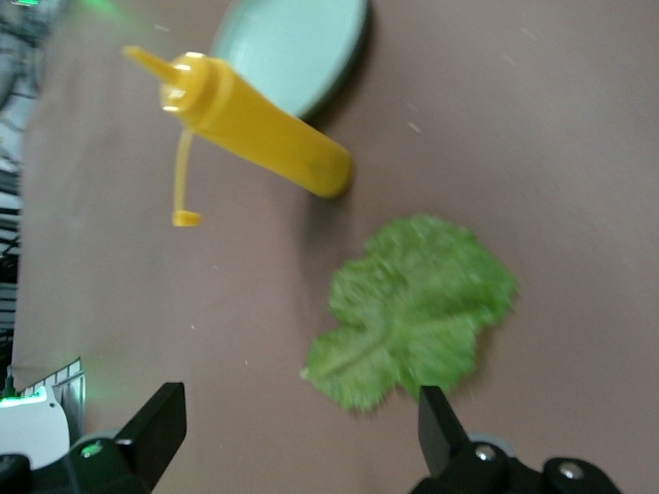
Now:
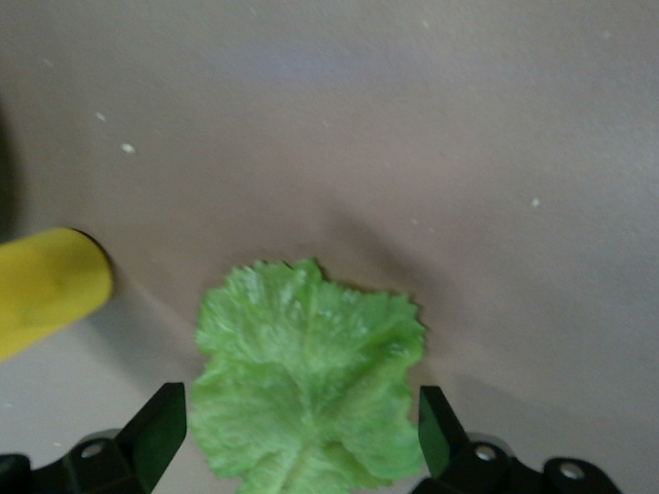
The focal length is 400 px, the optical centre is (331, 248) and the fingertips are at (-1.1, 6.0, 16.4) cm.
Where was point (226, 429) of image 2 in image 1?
[352, 290]
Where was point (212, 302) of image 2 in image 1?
[395, 223]
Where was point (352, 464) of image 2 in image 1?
[403, 372]
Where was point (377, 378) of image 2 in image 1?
[460, 317]
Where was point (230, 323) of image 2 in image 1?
[399, 238]
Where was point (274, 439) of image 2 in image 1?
[373, 313]
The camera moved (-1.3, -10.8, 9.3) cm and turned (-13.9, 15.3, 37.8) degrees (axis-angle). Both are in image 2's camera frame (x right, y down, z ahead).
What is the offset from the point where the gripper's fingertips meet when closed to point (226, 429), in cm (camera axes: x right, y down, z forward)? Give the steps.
Match in image 1: (352, 290)
Lens distortion: small
With the camera's turn undone = (352, 290) rotated by (13.9, -15.3, -37.8) degrees = (241, 212)
Parallax in y = 212 - 429 = -217 px
Pixels from centre = 212 - 248 = -36 px
Depth = (focal length * move down - pixels from centre * move ahead) / parallax = (400 * (-10.8) - (-36) * 9.3) / (-217) = (-4320 - (-334.8)) / (-217) = -3985.2 / (-217) = 18.4 cm
Right of the camera ≈ -4.9 cm
Down from the camera ≈ 8.4 cm
From the fingertips = (right, down, depth) - fingertips = (-4.9, 8.4, 18.4) - (-1.1, 6.0, 16.4) = (-3.8, 2.4, 2.0) cm
Between the fingers? no
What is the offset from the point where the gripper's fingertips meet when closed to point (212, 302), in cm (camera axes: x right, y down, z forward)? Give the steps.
Match in image 1: (395, 223)
Lens distortion: small
With the camera's turn undone = (395, 223) rotated by (13.9, -15.3, -37.8) degrees = (232, 127)
Parallax in y = 127 - 302 = -175 px
Pixels from centre = 127 - 248 = -121 px
Depth = (focal length * move down - pixels from centre * move ahead) / parallax = (400 * (-10.8) - (-121) * 9.3) / (-175) = (-4320 - (-1125.3)) / (-175) = -3194.7 / (-175) = 18.3 cm
Right of the camera = (x - centre x) * depth / focal length = (212 - 331) * 18.3 / 400 = -5.4 cm
Down from the camera = (y - centre y) * depth / focal length = (302 - 248) * 18.3 / 400 = 2.5 cm
From the fingertips = (right, down, depth) - fingertips = (-5.4, 2.5, 18.3) - (-1.1, 6.0, 16.4) = (-4.3, -3.5, 1.9) cm
Between the fingers? no
